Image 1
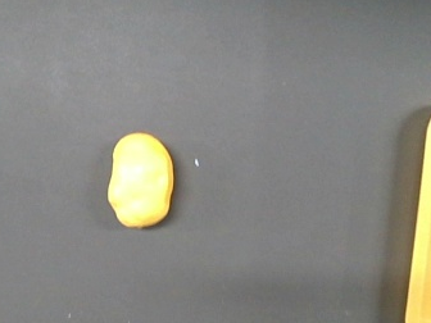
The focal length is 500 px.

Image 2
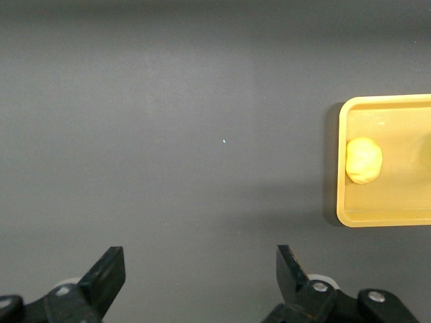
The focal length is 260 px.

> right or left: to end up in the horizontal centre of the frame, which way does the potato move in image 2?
left
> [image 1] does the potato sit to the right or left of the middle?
left
